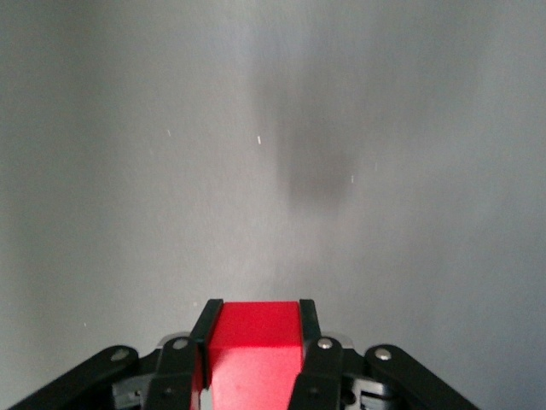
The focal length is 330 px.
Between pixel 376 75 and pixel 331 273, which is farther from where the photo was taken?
pixel 331 273

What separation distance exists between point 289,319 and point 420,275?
0.502 ft

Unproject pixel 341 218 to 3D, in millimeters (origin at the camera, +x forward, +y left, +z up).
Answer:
(239, -48, -9)

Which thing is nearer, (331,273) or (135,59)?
(135,59)

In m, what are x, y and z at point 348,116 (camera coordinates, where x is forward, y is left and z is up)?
(0.217, -0.048, 0.059)

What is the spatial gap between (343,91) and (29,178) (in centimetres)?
23.9

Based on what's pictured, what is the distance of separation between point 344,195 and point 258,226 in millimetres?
67

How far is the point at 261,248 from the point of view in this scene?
0.826 feet

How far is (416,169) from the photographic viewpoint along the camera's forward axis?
0.738ft

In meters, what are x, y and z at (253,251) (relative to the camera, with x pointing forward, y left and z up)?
(0.253, 0.016, -0.035)

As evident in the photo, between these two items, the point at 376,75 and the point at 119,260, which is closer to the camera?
the point at 376,75

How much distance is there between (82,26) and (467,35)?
0.242 metres

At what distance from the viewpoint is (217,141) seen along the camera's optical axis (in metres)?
0.229

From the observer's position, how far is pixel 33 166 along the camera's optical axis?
0.245m

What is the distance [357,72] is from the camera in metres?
0.209

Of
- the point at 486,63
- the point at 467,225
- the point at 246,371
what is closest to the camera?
the point at 246,371

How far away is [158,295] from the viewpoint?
0.272 m

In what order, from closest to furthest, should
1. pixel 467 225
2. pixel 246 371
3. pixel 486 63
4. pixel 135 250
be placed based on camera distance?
pixel 246 371
pixel 486 63
pixel 467 225
pixel 135 250

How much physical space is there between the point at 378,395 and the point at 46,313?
0.981 feet

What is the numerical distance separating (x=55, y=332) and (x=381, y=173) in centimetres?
30.9

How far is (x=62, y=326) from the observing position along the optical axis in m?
0.290

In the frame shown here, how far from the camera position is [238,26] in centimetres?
20.5

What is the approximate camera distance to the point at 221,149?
230 millimetres
